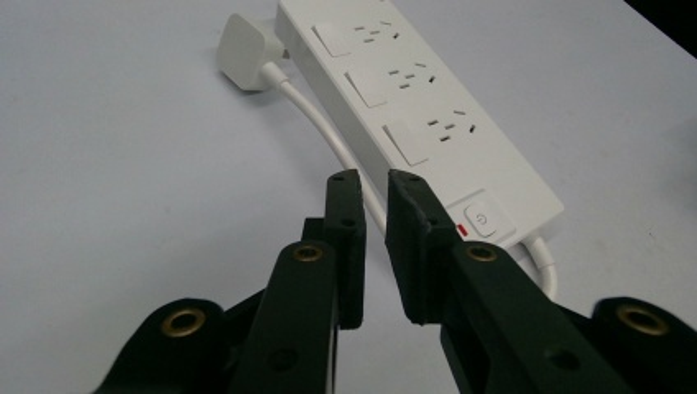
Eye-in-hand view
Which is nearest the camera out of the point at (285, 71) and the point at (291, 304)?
The point at (291, 304)
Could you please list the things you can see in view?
I can see a white power strip with its cord and plug on a pale surface, and black gripper jaws in front.
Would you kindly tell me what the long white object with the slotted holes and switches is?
It is a power strip.
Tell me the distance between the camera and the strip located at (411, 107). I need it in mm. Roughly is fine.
218 millimeters
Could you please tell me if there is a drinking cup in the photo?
No, there isn't.
